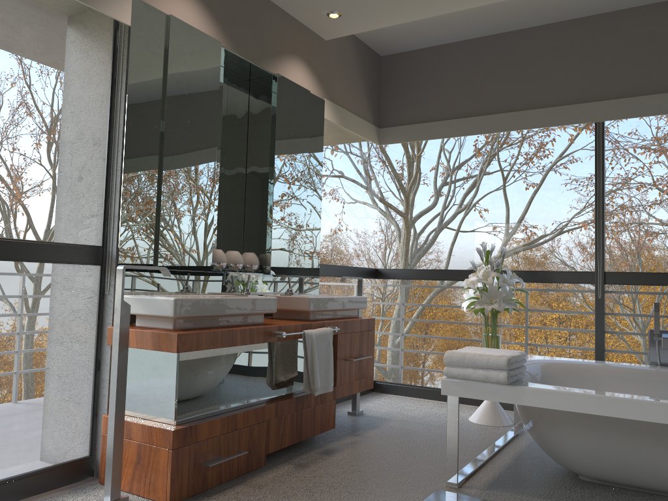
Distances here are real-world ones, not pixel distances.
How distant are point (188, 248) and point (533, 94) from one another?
2.98m

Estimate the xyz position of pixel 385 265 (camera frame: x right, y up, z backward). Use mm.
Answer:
(3949, -1628, -44608)

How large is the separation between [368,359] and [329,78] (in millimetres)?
2137

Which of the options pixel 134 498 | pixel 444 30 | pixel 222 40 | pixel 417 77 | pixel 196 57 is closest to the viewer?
pixel 134 498

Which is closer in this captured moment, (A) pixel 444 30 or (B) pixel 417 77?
(A) pixel 444 30

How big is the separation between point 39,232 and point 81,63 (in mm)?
3377

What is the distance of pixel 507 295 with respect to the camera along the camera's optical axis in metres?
4.05

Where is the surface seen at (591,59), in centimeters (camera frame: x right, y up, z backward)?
(192, 139, -432)

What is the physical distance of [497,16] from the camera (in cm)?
440

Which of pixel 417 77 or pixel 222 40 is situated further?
pixel 417 77

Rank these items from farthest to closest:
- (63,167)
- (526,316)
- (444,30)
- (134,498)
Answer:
(526,316), (63,167), (444,30), (134,498)

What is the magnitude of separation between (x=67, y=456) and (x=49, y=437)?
0.33m

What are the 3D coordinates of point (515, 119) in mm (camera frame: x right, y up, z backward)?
(1430, 989, -4554)

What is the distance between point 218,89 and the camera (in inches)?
131

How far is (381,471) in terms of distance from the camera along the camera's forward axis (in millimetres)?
2918

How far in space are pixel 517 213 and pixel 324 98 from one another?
3090 millimetres

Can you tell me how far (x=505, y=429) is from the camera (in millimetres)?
3861

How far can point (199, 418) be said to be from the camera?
2.61 metres

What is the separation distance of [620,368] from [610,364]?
0.07 metres

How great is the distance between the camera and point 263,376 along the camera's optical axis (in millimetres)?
3012

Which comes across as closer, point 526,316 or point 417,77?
point 417,77

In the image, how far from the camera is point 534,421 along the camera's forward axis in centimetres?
285

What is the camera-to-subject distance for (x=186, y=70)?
311 centimetres
